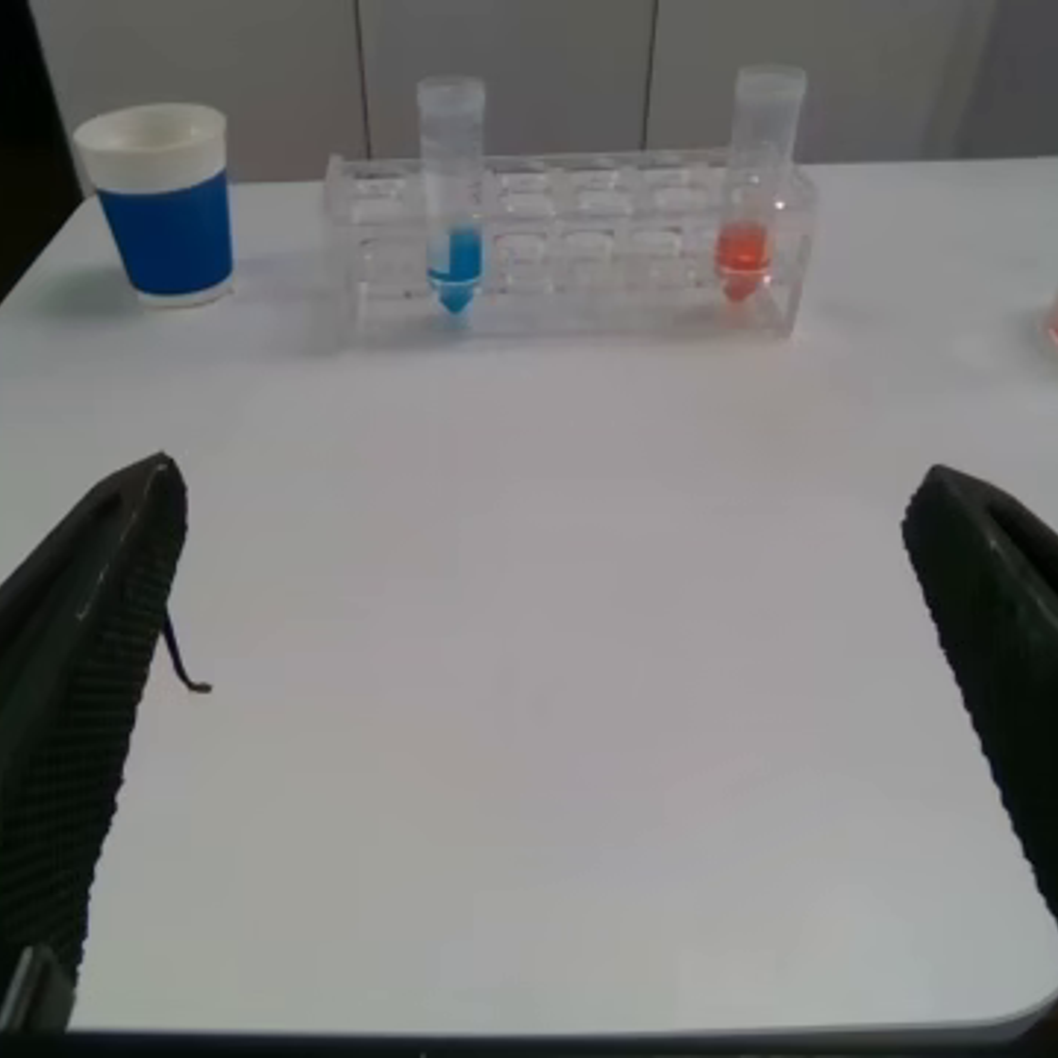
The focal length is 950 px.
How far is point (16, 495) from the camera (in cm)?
40.2
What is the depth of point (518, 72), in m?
1.31
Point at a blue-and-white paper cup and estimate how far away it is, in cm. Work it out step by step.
Position in the image: (189, 251)
Endpoints: (148, 107), (159, 304)
Span in the image = sqrt((159 - 148)^2 + (304 - 107)^2) = 197 px
True span: about 10.6 cm
Distance = focal length * true span / span in the image = 950 * 10.6 / 197 = 51.1 cm
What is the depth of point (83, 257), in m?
0.58
